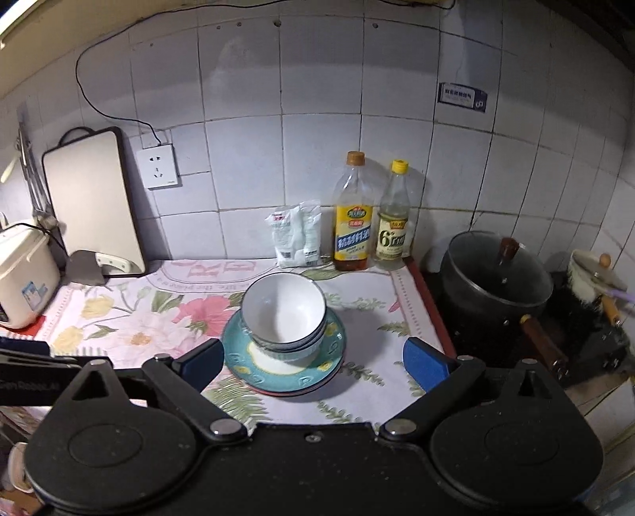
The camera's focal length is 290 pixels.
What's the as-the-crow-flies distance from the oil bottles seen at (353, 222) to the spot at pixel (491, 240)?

31.1 centimeters

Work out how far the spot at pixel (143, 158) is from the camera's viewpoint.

51.7 centimeters

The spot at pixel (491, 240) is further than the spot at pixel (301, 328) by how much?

13.2 centimeters

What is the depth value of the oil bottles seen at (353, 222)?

58.0 centimeters

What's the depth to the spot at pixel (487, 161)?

54.9 centimeters

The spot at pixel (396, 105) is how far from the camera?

48.5 centimeters

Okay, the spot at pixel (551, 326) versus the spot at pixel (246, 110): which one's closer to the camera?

The spot at pixel (246, 110)

